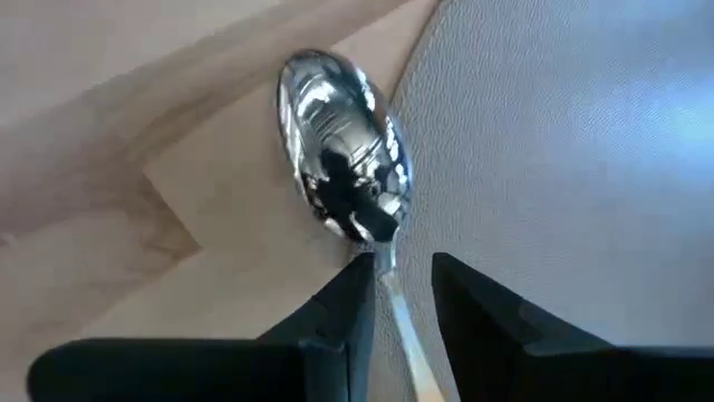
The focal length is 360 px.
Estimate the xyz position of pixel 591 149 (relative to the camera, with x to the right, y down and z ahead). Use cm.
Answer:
(10.3, -2.5, 15.9)

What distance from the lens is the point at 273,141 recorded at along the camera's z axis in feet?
0.31

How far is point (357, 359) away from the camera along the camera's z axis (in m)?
0.07

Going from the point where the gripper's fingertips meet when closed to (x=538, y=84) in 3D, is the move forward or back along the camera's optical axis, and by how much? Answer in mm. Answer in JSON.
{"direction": "forward", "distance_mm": 24}

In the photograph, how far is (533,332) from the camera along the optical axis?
0.197 ft

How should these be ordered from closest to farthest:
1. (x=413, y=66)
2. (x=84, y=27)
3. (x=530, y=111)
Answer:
1. (x=84, y=27)
2. (x=413, y=66)
3. (x=530, y=111)

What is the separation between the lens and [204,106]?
0.284 ft

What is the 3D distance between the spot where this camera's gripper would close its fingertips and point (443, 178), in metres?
0.04

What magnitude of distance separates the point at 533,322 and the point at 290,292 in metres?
0.07

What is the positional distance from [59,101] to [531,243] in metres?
0.16

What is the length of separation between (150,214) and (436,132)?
0.276ft

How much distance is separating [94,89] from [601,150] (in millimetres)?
188

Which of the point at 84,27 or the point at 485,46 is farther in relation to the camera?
the point at 485,46

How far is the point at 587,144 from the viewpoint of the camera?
157mm

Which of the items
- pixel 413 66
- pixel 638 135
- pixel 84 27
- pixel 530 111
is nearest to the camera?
pixel 84 27

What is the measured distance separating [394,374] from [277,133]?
9.6cm

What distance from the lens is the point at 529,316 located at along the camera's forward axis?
0.07m

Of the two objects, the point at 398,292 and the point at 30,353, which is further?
the point at 398,292

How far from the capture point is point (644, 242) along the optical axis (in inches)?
7.82

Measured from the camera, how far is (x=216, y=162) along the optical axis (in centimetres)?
9.1

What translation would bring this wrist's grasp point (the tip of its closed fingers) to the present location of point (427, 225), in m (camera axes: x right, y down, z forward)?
(0.013, -0.013, 0.013)

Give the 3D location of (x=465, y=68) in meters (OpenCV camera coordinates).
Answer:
(0.034, -0.044, 0.114)

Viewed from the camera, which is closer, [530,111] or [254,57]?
[254,57]

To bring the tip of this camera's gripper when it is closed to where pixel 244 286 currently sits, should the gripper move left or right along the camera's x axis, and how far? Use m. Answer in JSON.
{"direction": "left", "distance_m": 0.042}

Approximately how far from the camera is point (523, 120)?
13.4 cm

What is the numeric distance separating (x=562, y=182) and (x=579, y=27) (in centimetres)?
6.1

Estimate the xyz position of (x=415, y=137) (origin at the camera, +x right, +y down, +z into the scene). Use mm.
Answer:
(17, -21, 111)
